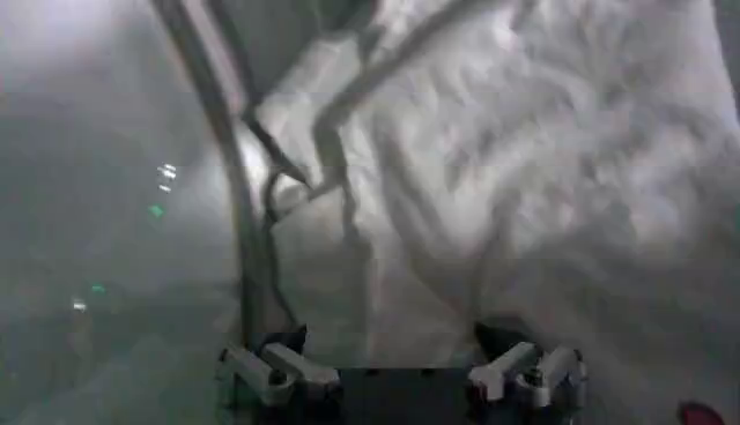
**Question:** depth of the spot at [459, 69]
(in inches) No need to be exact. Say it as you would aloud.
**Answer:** seven inches

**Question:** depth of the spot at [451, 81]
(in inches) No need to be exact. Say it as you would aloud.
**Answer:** seven inches

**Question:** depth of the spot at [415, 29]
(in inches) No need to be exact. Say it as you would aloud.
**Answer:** seven inches

